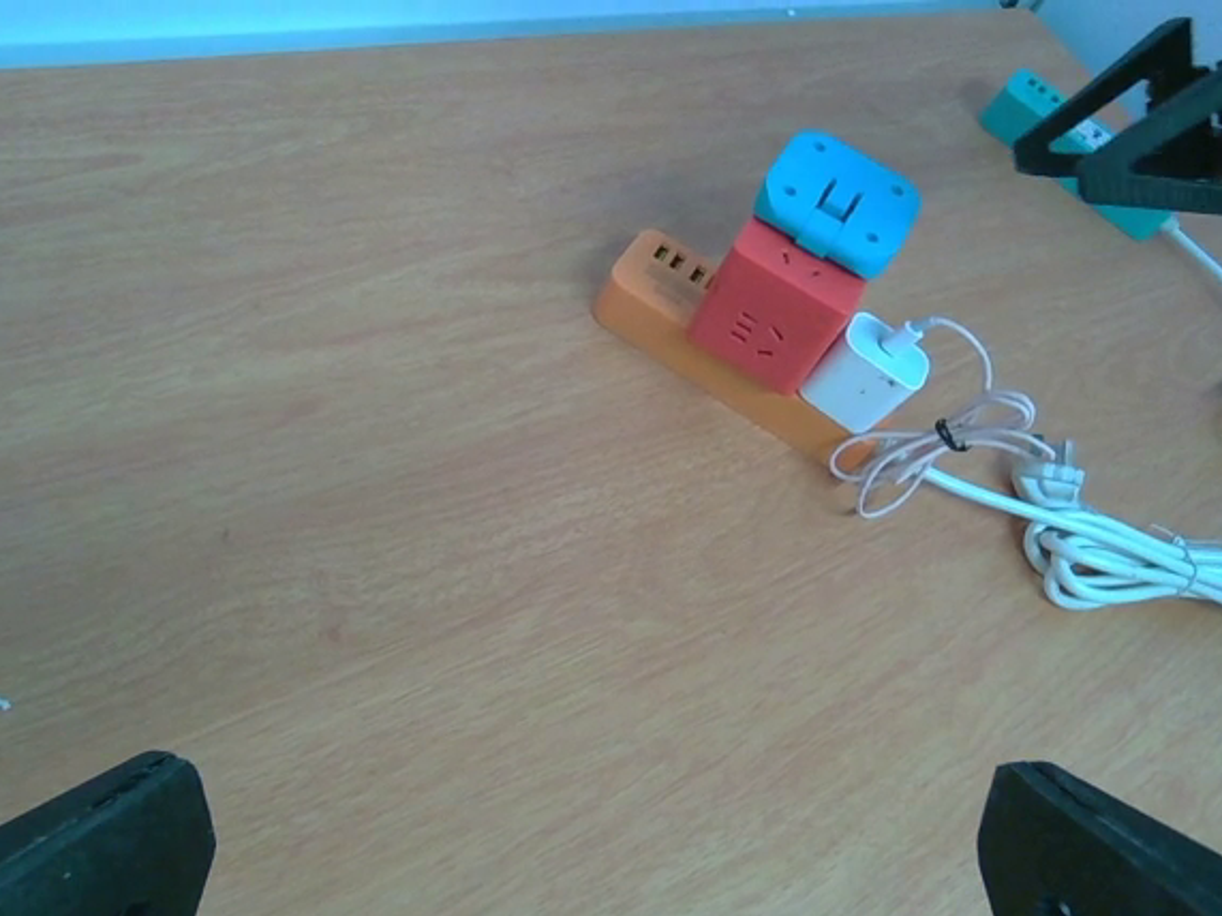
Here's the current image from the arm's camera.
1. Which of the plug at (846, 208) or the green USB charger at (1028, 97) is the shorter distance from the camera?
The plug.
